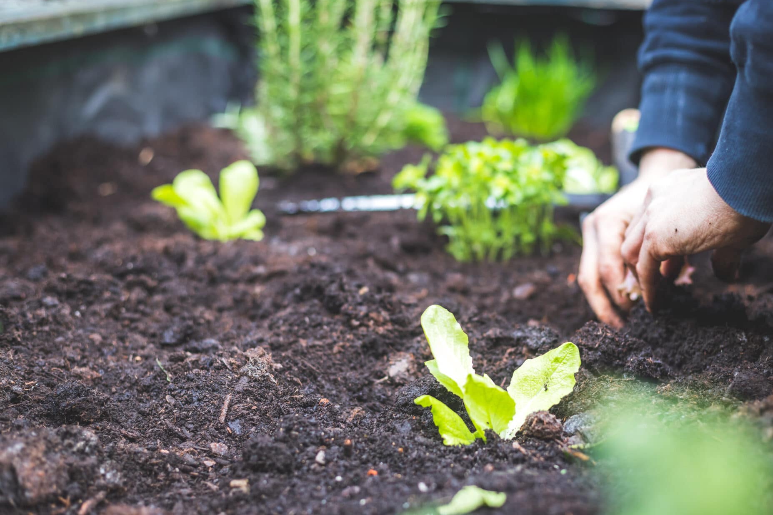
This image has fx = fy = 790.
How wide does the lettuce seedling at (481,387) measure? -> 3.0 inches
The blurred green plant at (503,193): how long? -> 7.0 inches
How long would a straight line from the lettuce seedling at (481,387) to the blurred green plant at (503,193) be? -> 9.2 inches
